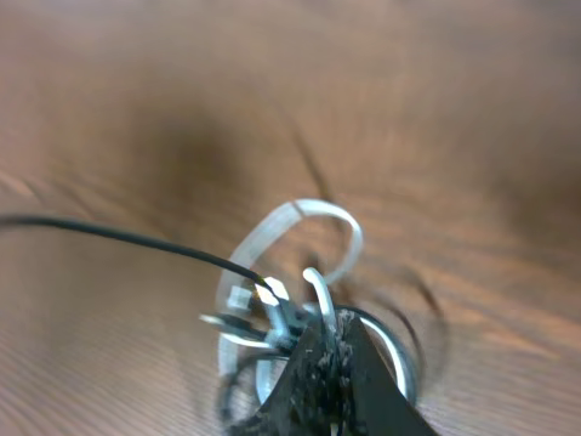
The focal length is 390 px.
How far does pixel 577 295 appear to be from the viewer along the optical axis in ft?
0.702

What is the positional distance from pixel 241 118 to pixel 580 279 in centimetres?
26.8

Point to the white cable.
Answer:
(303, 211)

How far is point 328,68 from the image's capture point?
314 mm

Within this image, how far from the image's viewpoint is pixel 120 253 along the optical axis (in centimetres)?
34.2

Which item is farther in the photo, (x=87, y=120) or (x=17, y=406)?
(x=87, y=120)

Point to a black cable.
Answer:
[97, 232]

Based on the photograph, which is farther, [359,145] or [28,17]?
[28,17]

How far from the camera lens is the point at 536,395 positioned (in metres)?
0.210

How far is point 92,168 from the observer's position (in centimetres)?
37.9

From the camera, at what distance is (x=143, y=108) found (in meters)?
0.375

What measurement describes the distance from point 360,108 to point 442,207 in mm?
97

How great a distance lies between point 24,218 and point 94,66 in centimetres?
16.4

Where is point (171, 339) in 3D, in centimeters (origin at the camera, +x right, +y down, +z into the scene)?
(-8.8, 9.1, 30.4)

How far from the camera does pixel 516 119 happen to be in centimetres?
25.0

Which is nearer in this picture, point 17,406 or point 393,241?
point 393,241

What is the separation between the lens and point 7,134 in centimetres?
43.6

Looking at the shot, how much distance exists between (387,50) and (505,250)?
0.569 feet

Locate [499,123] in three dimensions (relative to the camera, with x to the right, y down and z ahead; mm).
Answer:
(141, -64, 254)
